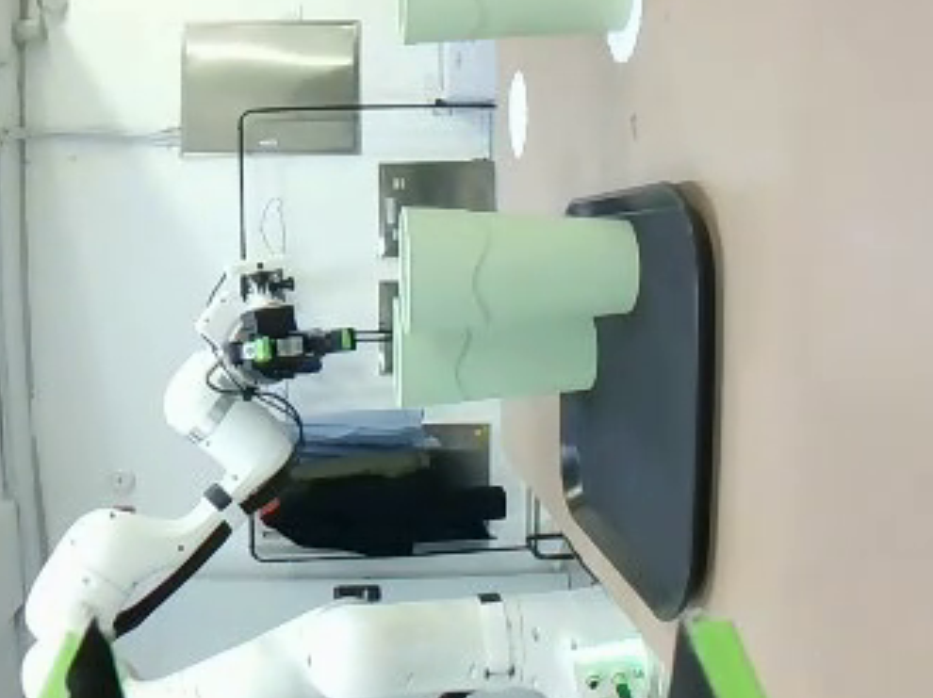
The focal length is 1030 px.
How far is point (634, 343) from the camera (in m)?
0.677
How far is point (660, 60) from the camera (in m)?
0.616
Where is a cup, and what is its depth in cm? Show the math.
Location: (479, 269)
Edge pixels: (518, 216), (518, 323)
Apparent size = 323 - 216 = 107 px
Physical size: about 7.1 cm
Distance = focal length * physical size / apparent size = 1030 * 7.1 / 107 = 68.3 cm
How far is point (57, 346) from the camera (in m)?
4.396
